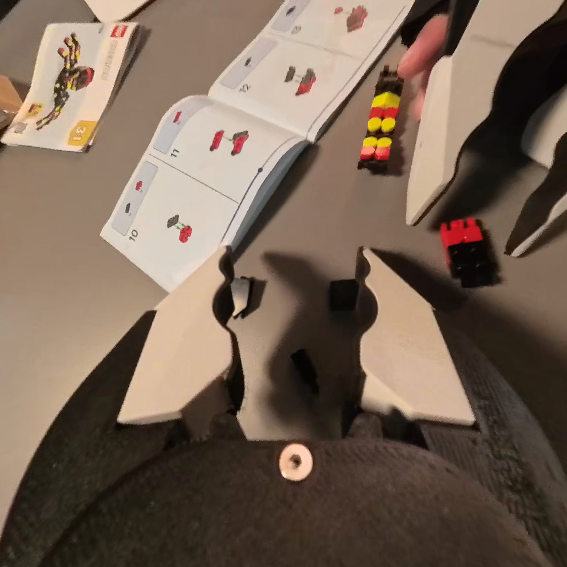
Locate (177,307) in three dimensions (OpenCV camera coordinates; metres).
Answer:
(-0.035, 0.008, 0.095)

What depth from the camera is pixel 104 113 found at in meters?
0.242

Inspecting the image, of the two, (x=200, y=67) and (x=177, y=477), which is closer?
(x=177, y=477)

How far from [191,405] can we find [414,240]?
134mm

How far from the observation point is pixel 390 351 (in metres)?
0.076

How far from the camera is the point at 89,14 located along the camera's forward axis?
294 millimetres

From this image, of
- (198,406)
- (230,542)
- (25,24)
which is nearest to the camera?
(230,542)

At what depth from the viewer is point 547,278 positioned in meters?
0.123

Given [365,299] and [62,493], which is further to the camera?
[365,299]

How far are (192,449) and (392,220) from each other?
0.143 m

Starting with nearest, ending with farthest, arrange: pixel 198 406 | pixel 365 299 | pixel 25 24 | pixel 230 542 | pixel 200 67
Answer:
pixel 230 542 < pixel 198 406 < pixel 365 299 < pixel 200 67 < pixel 25 24

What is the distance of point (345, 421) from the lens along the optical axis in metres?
0.134

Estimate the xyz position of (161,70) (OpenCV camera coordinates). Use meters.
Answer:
(-0.104, -0.186, 0.239)

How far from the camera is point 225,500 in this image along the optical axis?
4.7 centimetres

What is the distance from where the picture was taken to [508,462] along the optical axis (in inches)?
2.05

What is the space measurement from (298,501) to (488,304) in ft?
0.428

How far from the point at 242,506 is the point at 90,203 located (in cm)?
24.6

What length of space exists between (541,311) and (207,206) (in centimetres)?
18.6

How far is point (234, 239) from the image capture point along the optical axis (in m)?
0.167

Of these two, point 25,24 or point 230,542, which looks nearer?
point 230,542

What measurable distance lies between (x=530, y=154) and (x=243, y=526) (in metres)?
0.190

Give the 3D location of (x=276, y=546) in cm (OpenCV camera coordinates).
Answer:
(-0.1, 3.9, 4.2)

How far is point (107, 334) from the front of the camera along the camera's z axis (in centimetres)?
18.6
